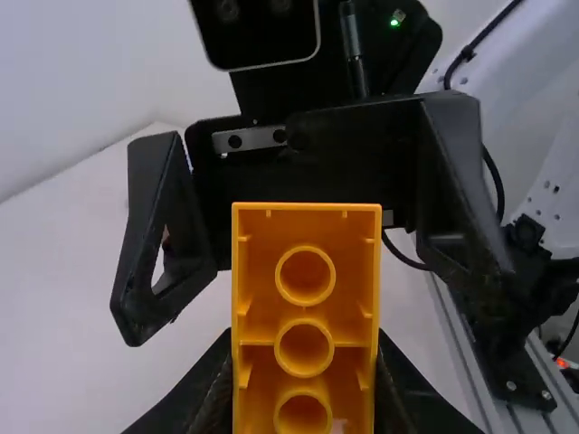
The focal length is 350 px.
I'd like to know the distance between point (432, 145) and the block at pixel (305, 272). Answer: 0.067 meters
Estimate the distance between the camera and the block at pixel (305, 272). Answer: 0.078 meters
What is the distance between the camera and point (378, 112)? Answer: 0.132 meters
